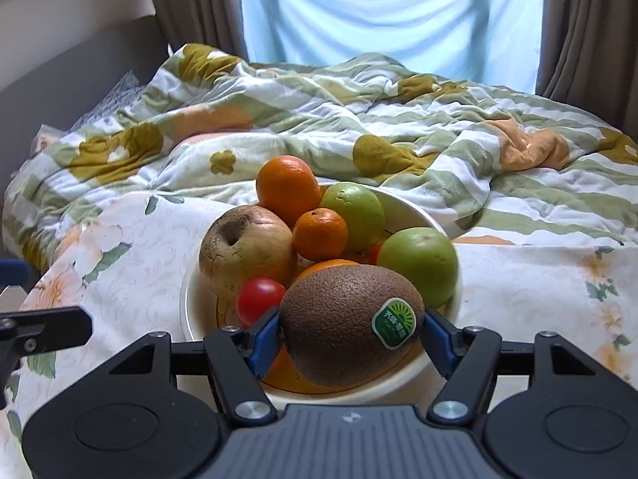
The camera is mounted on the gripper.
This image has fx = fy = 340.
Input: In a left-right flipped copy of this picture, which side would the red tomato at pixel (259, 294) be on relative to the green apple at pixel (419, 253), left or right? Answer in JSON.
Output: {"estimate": "right"}
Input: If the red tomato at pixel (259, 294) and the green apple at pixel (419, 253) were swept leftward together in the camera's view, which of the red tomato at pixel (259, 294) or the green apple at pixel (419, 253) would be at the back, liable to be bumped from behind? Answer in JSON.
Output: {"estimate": "the green apple"}
